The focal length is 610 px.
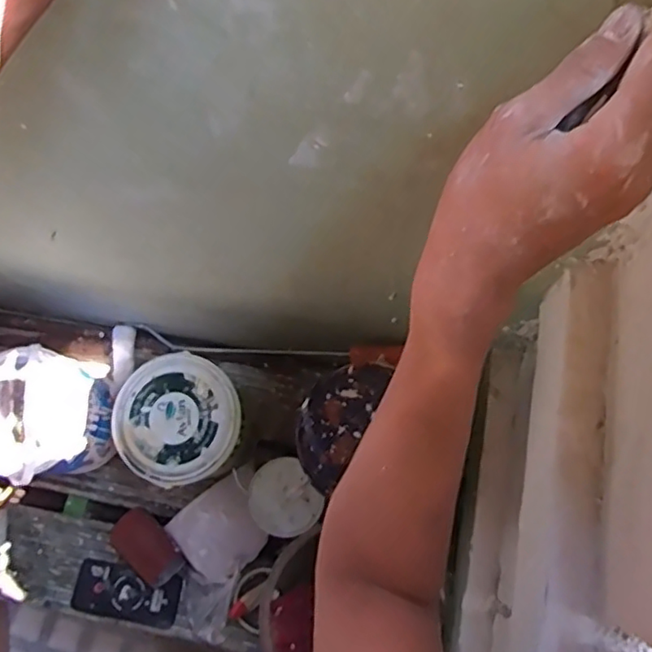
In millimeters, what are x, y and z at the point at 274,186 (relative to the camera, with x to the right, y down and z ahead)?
(-45, -123, 540)

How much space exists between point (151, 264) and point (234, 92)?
0.43 meters

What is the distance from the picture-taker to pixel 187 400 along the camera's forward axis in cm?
86.2

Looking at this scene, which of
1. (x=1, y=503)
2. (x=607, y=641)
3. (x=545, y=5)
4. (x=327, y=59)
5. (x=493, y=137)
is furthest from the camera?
(x=1, y=503)

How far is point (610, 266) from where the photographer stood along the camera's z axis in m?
0.54

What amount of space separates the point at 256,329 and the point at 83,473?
1.266 feet

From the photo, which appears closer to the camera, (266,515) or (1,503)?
(266,515)

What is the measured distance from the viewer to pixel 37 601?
95.7cm

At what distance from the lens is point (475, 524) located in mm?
746

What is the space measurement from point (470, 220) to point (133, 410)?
2.269 ft

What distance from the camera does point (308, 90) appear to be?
0.41m

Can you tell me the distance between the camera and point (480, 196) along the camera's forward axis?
0.27 metres

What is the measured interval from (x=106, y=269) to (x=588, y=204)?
27.90 inches

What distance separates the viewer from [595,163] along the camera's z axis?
24.7 centimetres

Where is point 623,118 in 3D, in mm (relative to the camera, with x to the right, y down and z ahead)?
(117, -82, 242)

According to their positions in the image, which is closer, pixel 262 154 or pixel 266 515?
pixel 262 154

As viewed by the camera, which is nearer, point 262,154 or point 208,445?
point 262,154

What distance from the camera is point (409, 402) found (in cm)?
33.4

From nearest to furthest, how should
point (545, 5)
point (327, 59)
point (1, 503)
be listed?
1. point (545, 5)
2. point (327, 59)
3. point (1, 503)

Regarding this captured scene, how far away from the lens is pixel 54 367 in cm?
88.1

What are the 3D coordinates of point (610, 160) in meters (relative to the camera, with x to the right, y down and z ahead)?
(0.113, -0.066, 0.245)

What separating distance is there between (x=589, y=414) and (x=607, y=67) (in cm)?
31.4

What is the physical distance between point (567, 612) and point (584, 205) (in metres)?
0.34
